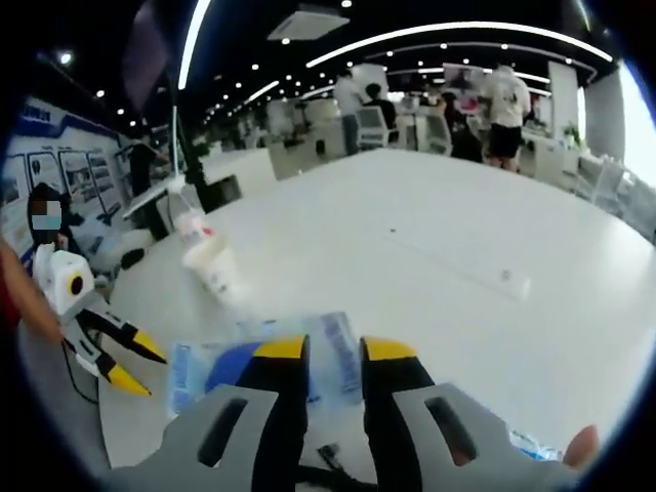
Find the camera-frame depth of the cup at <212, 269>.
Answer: 231 mm
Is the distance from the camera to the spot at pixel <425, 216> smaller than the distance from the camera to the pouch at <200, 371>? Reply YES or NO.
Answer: NO
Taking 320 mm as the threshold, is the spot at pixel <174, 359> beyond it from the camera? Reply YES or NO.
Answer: NO
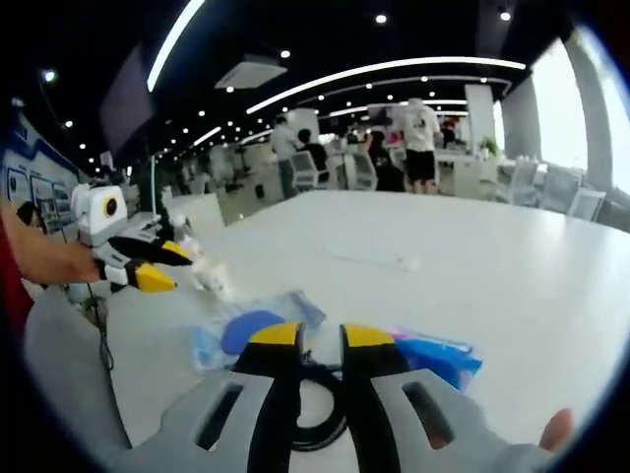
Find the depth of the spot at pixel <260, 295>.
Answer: 389 mm
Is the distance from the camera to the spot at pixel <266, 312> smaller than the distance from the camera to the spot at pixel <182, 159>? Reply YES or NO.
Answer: YES
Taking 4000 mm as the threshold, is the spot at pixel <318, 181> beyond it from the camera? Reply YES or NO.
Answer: NO
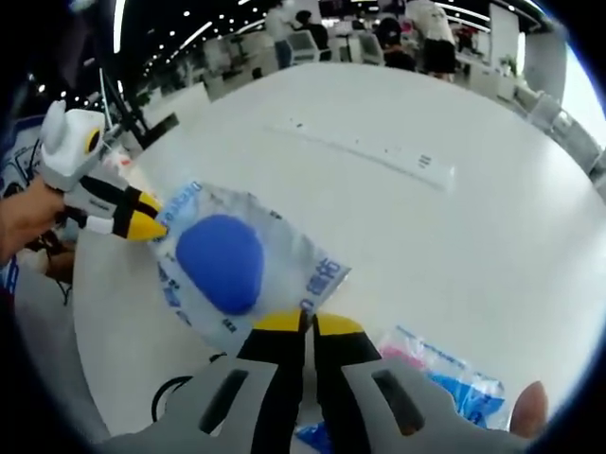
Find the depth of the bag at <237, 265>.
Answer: 153 mm
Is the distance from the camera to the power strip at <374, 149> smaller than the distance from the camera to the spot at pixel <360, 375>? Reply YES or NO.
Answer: NO
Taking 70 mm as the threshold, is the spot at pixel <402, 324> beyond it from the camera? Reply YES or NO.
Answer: YES
